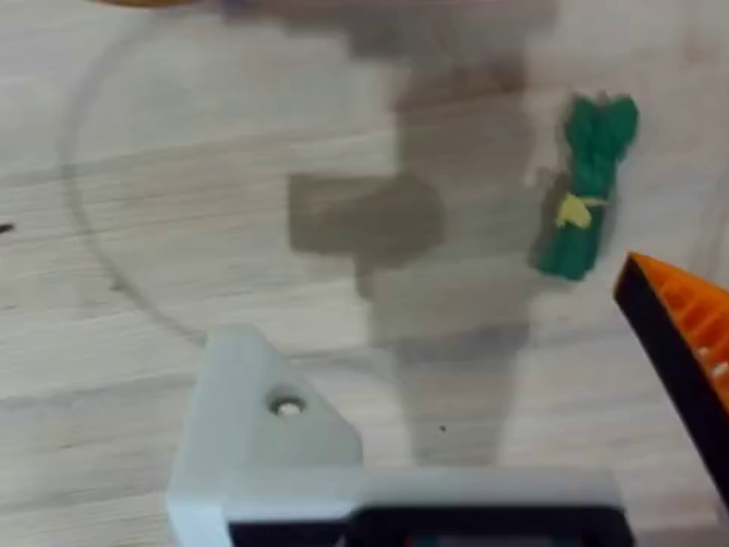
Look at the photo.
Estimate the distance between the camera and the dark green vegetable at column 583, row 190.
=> Looks like 12.2 inches.
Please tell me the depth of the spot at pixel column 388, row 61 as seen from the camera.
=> 12.1 inches.
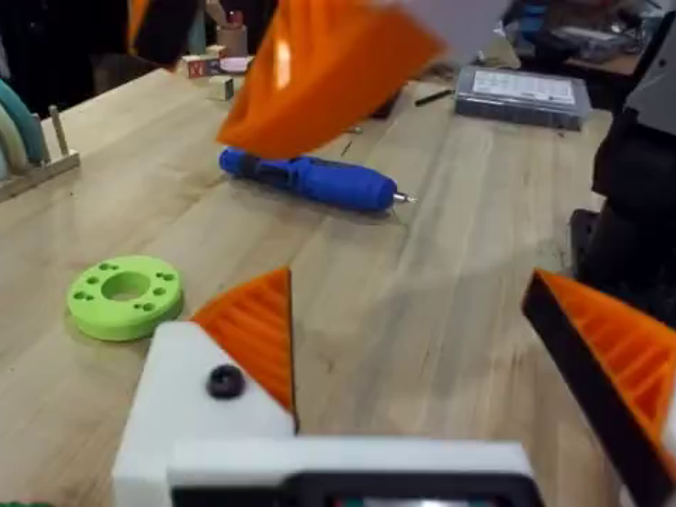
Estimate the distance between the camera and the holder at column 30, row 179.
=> Looks like 21.4 inches.
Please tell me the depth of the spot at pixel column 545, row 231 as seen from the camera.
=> 22.1 inches.
